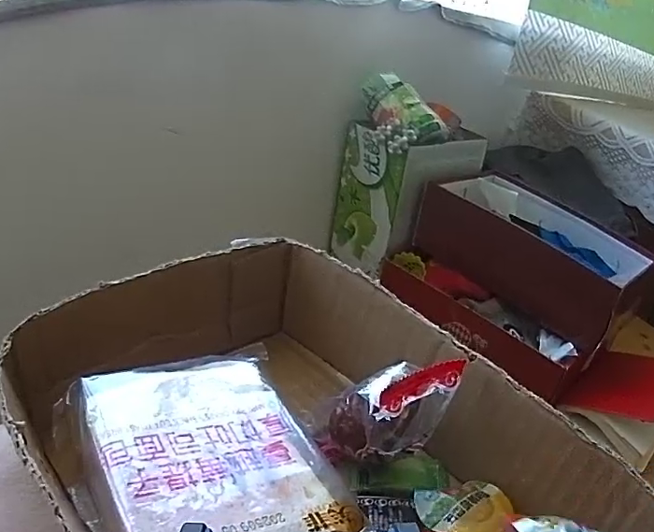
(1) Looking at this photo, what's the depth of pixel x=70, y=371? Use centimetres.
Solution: 24.8 centimetres
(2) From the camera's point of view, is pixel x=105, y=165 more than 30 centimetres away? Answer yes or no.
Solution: Yes
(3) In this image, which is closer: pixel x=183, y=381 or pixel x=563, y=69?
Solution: Pixel x=183, y=381
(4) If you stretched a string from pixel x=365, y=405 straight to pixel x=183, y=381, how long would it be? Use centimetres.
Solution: 7.7 centimetres
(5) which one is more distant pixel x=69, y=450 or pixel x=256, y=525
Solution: Pixel x=69, y=450
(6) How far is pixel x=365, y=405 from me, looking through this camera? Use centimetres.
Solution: 21.5 centimetres
